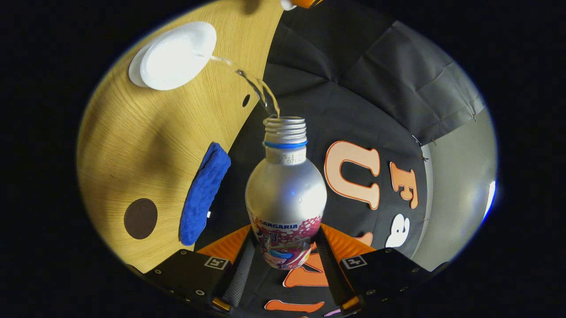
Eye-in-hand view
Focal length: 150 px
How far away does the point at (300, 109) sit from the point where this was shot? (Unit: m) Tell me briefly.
The z-distance from the camera to the point at (300, 109) is 0.502 m.
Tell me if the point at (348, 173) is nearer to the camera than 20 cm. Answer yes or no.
No.
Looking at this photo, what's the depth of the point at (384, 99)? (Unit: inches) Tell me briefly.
The distance between the lens and the point at (384, 99) is 19.6 in.
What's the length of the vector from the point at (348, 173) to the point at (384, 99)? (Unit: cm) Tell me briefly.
Measured point to point, the point at (348, 173) and the point at (384, 99) are 48.5 cm apart.
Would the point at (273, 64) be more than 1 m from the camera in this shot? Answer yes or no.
No.
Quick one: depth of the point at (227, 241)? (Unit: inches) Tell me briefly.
The camera is separated from the point at (227, 241) by 3.9 in.
